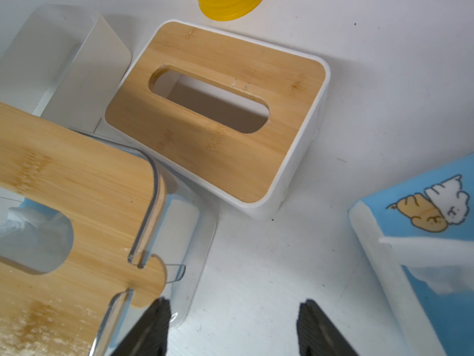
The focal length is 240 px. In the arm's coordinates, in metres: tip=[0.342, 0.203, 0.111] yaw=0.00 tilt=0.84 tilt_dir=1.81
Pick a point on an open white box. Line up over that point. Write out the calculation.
Open white box: at (53, 57)
Going straight down, the gripper lands at: (263, 291)
Error right in the image ≈ -0.291 m
Error up in the image ≈ 0.283 m
Image right, in the arm's axes = (cos(yaw), sin(yaw)) = (cos(0.00), sin(0.00)) = (1.000, 0.000)
Image up, in the arm's axes = (-sin(yaw), cos(yaw)) = (0.000, 1.000)
Move = error right * image right + error up * image up = -0.291 * (1.000, 0.000) + 0.283 * (0.000, 1.000) = (-0.291, 0.283) m
Target = tip + move = (0.342, 0.203) + (-0.291, 0.283) = (0.051, 0.486) m
Distance to move = sqrt((-0.291)^2 + 0.283^2) = 0.406 m
Lined up before the move (within 0.02 m)? 0.406 >= 0.02, so no
